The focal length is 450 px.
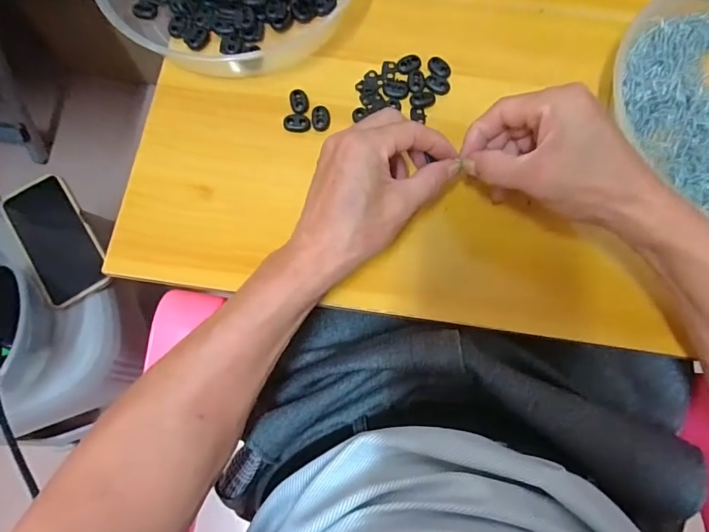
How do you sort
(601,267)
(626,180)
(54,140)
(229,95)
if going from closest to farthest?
(626,180), (601,267), (229,95), (54,140)

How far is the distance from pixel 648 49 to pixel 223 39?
363 millimetres

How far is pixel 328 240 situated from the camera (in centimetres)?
29.3

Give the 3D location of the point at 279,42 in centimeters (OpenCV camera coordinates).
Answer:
(-6.7, -19.7, 39.9)

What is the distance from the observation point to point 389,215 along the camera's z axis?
0.975ft

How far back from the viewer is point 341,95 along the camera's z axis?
1.272 feet

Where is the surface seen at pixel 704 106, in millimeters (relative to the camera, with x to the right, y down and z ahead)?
(289, -132, 373)

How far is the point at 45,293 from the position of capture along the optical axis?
531 mm

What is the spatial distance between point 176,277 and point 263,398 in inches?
4.71

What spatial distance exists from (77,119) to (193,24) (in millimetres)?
720

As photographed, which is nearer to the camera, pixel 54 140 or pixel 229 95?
pixel 229 95

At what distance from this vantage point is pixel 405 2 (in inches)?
16.65

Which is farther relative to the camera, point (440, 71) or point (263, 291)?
point (440, 71)

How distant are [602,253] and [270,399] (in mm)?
286

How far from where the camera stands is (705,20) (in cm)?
39.3

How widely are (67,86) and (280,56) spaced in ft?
2.490

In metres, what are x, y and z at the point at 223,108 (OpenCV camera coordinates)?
(-0.112, -0.134, 0.385)

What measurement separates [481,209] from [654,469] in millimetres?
225

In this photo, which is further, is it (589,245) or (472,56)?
(472,56)

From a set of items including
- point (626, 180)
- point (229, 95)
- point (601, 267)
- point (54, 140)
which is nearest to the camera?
point (626, 180)

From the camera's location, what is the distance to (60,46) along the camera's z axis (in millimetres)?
885

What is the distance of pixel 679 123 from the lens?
0.374 meters

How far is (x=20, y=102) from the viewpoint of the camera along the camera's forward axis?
851mm
